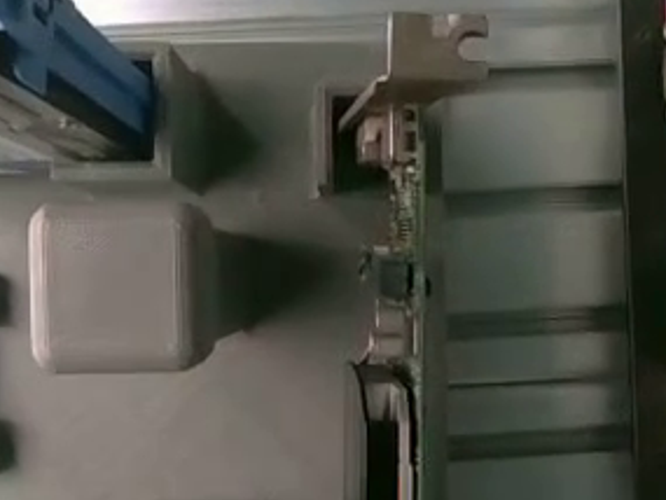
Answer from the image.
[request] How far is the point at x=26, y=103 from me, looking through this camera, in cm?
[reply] 18.9 cm
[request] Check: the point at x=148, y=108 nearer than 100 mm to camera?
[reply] nope
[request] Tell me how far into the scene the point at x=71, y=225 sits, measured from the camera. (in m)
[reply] 0.155 m
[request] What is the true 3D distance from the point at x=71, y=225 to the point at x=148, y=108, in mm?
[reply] 108 mm
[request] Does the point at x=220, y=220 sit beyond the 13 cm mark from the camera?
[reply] yep
